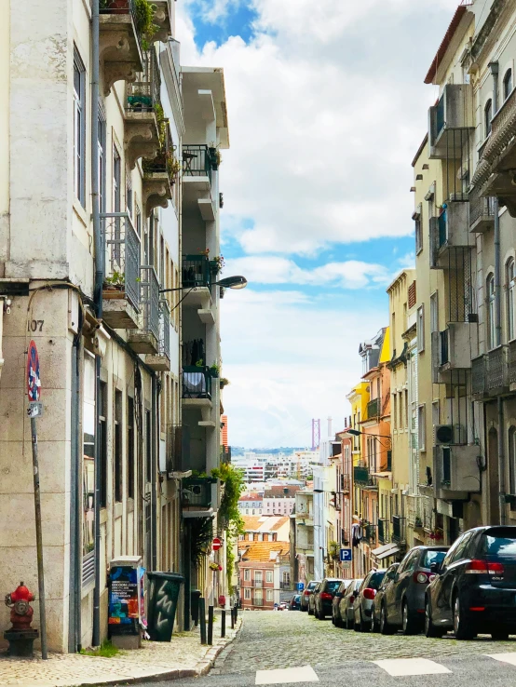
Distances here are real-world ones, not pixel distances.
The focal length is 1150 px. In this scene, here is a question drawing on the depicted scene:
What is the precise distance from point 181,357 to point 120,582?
19352 mm

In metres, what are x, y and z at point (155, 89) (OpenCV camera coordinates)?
(-1.82, -4.48, 20.33)

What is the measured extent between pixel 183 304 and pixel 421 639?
933 inches

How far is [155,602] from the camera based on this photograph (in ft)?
59.1

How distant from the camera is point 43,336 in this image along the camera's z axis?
13.0 metres

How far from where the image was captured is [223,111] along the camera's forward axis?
138 ft

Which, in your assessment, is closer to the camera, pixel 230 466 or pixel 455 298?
pixel 455 298

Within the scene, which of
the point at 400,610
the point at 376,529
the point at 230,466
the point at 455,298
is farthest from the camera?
the point at 376,529

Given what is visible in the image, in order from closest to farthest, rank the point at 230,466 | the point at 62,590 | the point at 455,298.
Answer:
the point at 62,590 → the point at 455,298 → the point at 230,466

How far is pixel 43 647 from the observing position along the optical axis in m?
12.2

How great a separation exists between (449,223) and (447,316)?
425 cm

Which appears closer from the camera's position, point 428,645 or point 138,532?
point 428,645

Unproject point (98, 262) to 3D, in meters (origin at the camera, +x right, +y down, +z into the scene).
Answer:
(-2.12, -1.07, 15.27)

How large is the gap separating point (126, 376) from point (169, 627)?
427 centimetres

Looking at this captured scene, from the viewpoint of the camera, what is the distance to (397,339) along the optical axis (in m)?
54.4

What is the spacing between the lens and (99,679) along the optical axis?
11172mm

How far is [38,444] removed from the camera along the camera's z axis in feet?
42.3

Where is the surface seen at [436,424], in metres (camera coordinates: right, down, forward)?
(5.79, 2.61, 37.38)

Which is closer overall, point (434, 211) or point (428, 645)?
point (428, 645)

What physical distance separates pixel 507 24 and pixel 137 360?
39.9ft

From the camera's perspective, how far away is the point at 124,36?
15.8 meters

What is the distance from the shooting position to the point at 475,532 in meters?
15.2

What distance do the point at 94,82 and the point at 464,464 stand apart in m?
18.3
